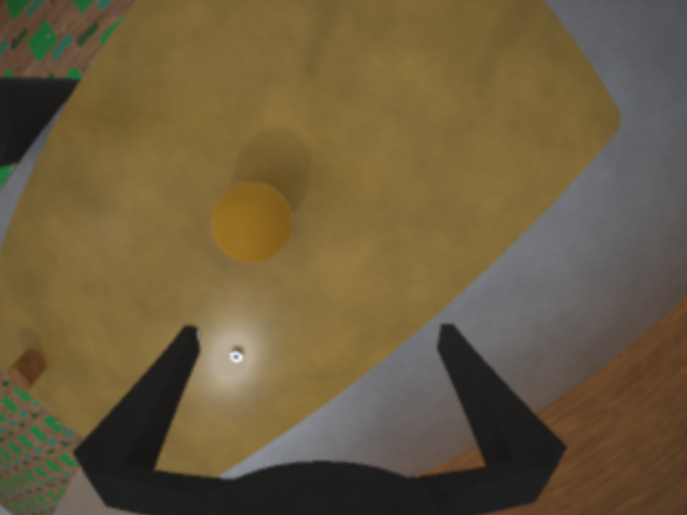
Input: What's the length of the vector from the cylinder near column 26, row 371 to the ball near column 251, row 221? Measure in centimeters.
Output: Approximately 32.7 cm
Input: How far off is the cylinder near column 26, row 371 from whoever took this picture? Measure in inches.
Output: Approximately 11.8 in
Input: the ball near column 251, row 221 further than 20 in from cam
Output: No
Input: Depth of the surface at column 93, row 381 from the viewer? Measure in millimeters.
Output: Approximately 341 mm
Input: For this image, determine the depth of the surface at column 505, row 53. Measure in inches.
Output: Approximately 9.5 in
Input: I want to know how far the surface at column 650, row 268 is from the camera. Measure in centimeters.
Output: Approximately 32.0 cm
